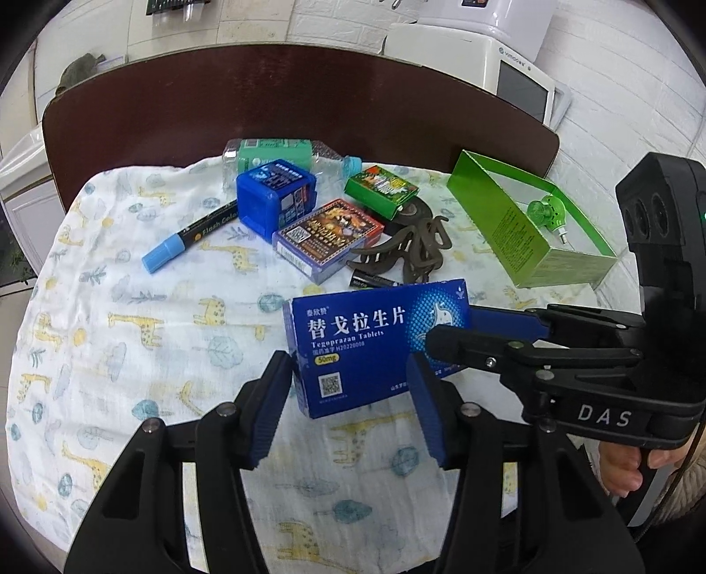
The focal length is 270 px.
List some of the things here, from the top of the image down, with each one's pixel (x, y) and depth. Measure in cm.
clear plastic bottle: [332, 170], 27.3 cm
green small box: [380, 190], 25.2 cm
green open box: [496, 194], 28.3 cm
green light bulb: [550, 212], 36.6 cm
blue marker pen: [177, 243], 19.0 cm
brown hair claw clip: [420, 245], 22.2 cm

